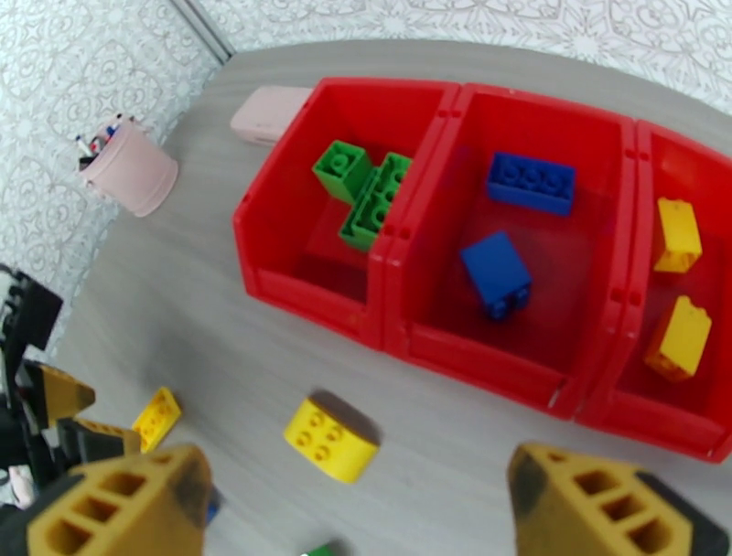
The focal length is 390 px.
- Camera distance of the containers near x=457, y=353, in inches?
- About 7.9 inches
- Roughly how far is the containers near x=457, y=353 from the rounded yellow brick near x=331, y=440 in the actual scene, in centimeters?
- About 9.7 centimeters
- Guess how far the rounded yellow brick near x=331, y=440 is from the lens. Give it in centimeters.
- About 22.6 centimeters
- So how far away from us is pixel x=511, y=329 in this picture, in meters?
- About 0.231 meters
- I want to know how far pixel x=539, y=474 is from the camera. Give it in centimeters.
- About 7.5 centimeters
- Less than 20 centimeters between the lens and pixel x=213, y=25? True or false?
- False
